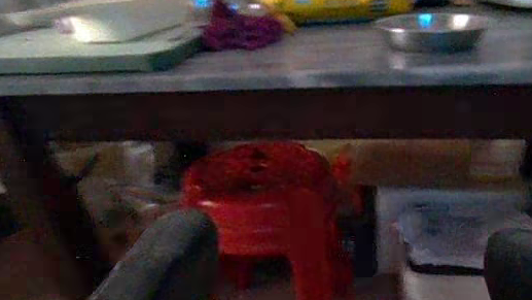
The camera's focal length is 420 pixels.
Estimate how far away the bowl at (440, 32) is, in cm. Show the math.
True span ≈ 12.5 cm
Edges: (383, 32), (483, 32)
Apparent span = 483 − 383 = 100 px
Depth = focal length × true span ÷ apparent span = 420 × 12.5 ÷ 100 = 52.5 cm
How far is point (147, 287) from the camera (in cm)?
6.8
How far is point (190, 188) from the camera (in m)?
0.801
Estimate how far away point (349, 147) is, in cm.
107.2
